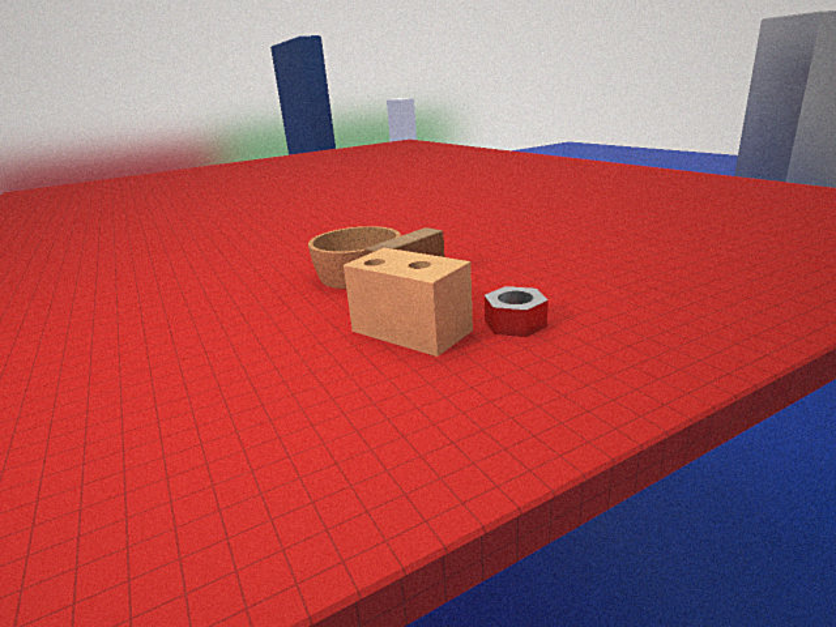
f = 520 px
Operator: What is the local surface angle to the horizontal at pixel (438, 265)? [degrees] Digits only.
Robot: 1
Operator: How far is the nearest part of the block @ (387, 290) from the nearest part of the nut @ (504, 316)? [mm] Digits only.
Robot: 12
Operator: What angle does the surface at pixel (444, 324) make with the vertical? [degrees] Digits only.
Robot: 0
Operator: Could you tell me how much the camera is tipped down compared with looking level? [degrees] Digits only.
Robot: 24
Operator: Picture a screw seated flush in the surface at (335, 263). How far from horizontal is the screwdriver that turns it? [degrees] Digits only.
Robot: 5
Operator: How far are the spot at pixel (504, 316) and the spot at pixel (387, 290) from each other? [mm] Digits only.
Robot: 81
